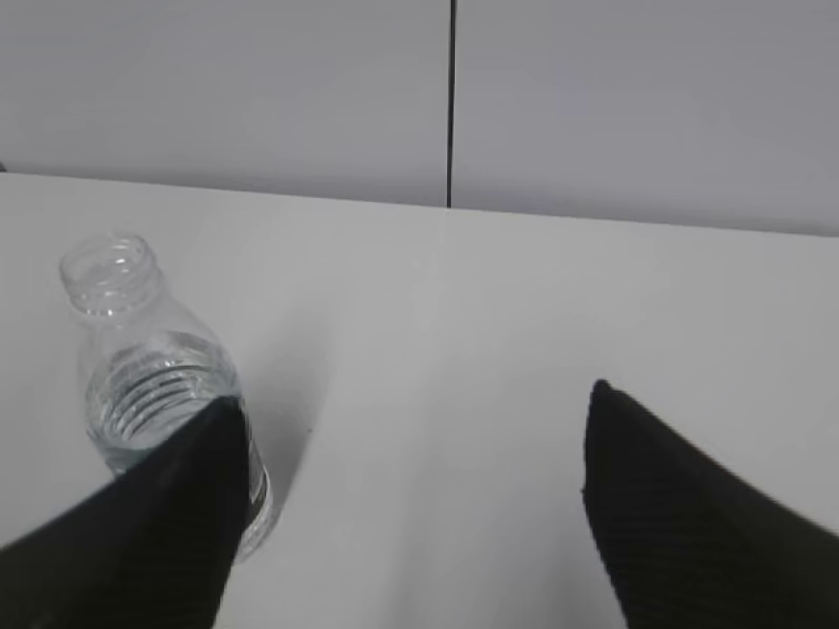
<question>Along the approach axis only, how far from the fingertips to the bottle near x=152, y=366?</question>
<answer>11.1 cm.</answer>
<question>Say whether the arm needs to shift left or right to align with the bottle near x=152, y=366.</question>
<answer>Left.</answer>
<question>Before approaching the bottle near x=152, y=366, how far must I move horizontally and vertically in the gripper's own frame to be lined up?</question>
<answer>Left: 9.6 cm and down: 5.2 cm.</answer>
